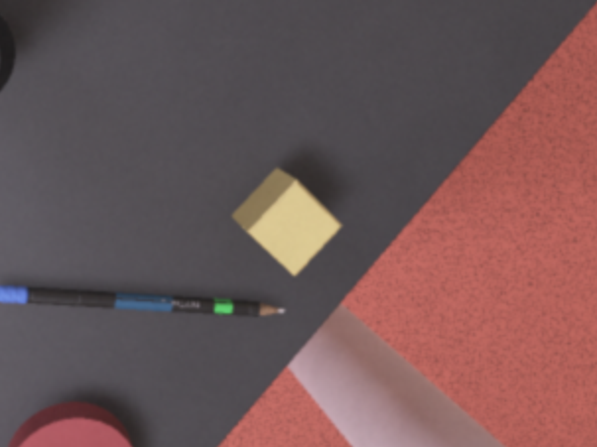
Q1. distance from camera to the spot at pixel (107, 251) in cm? Number only.
A1. 44.9

Q2. distance from camera to the pen at pixel (132, 302) in cm? Number only.
A2. 45.2

Q3. distance from camera to the cube at pixel (286, 221) in cm? Number only.
A3. 44.0

Q4. distance from camera to the spot at pixel (351, 225) in cm? Number only.
A4. 48.9

Q5. distance from camera to the spot at pixel (158, 355) in cm? Number only.
A5. 47.1

Q6. distance from camera to the spot at pixel (566, 184) in cm? Number only.
A6. 163.7

Q7. depth of the spot at pixel (62, 28)
(Unit: cm) Number only.
A7. 41.6

Q8. I'd like the distance from the camera to the spot at pixel (268, 381). (Unit: cm) Number only.
A8. 49.5

